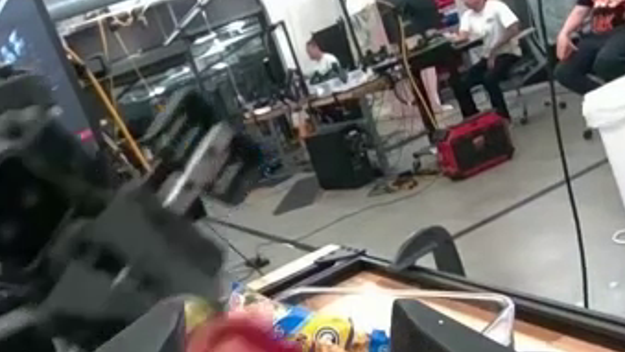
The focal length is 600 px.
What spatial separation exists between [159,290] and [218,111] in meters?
0.113

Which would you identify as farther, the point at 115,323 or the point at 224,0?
the point at 224,0

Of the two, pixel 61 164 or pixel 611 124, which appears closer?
pixel 61 164

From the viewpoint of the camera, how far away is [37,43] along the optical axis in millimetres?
1127

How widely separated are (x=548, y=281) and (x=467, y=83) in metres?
2.256

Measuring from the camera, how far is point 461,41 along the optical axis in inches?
167.92

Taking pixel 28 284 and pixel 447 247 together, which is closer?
pixel 28 284

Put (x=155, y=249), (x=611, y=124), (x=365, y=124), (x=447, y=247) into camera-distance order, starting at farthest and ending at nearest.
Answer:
(x=365, y=124) > (x=611, y=124) > (x=447, y=247) > (x=155, y=249)

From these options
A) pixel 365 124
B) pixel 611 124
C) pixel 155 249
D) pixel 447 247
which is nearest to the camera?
pixel 155 249

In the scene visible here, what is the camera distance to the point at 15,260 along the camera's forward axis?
0.244m

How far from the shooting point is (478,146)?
13.194 feet

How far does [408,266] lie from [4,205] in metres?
0.577

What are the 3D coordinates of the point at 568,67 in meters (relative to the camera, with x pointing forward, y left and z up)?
(3.381, -1.339, 0.567)

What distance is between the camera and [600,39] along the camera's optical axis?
324.0cm

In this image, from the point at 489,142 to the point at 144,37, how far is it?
2845 millimetres

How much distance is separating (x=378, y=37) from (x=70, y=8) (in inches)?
94.61

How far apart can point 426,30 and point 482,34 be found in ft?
1.240

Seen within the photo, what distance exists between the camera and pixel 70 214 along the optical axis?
258 mm

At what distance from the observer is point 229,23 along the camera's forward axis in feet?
16.642

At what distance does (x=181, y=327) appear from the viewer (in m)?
0.093

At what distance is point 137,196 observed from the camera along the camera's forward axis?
23.9 centimetres

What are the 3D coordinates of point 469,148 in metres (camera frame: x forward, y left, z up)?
(4.000, -0.988, 0.169)

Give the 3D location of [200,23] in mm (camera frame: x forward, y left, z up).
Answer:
(5033, 957, 1281)
